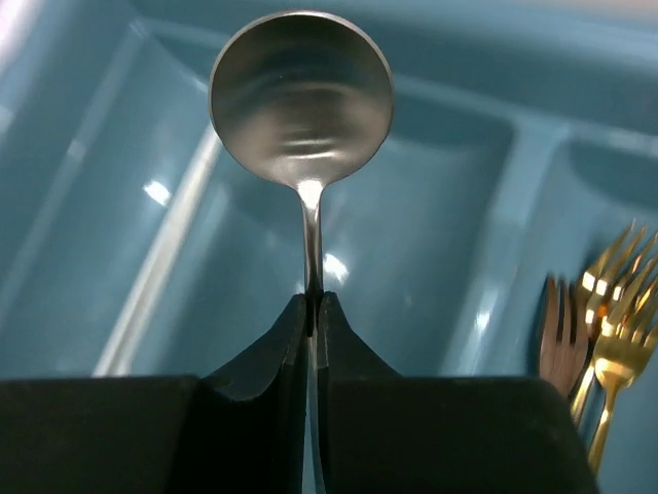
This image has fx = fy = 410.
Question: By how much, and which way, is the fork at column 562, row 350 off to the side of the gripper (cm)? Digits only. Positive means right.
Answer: +11.5

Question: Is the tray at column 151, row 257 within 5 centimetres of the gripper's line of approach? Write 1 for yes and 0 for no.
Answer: 0

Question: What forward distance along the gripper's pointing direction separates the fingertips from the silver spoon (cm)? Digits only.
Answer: 2.5

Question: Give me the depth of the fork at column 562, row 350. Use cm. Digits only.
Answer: 19.0

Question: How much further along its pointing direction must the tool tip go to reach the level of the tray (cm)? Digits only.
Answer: 7.9

